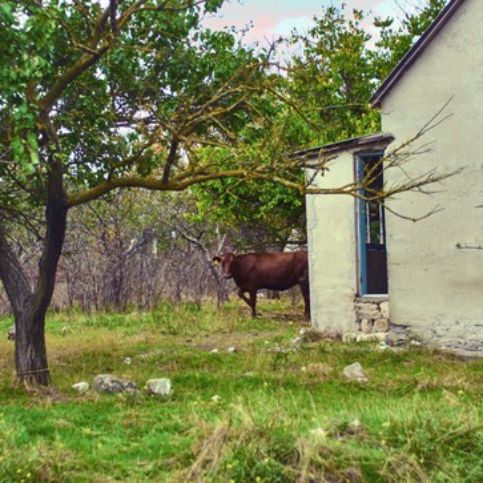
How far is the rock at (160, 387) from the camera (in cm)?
797.7
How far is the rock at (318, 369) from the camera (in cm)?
910.9
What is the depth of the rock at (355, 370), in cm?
892.2
